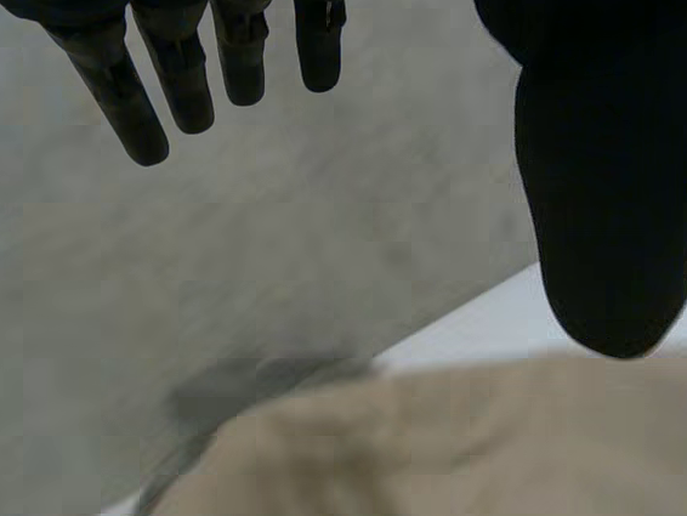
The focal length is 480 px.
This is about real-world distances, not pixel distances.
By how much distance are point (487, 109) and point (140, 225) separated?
0.505 m

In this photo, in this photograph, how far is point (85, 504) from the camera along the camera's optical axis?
1.738 ft

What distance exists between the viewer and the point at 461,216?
68.9 centimetres

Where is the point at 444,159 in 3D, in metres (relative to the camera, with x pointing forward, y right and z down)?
(0.680, 0.143, -0.139)

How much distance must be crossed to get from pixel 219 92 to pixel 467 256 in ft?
1.322

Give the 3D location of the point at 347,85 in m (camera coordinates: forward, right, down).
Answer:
(0.632, 0.005, -0.228)

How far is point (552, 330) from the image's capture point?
48.9 centimetres

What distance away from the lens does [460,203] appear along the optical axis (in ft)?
2.259

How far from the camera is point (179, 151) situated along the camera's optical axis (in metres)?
0.562

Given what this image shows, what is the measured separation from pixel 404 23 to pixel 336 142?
7.76 inches

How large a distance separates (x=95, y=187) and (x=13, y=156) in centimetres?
8.6

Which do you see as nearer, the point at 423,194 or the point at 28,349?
the point at 28,349

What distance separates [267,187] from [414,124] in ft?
0.740

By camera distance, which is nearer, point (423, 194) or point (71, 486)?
point (71, 486)

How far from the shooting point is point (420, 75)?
66.6 cm

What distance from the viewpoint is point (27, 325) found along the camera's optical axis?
1.677ft

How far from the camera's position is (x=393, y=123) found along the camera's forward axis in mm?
653

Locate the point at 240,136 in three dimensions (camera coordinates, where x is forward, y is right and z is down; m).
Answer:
(0.586, -0.126, -0.150)

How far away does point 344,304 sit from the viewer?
63.2 cm

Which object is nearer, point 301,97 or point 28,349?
point 28,349

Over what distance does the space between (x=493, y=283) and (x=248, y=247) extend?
363 millimetres
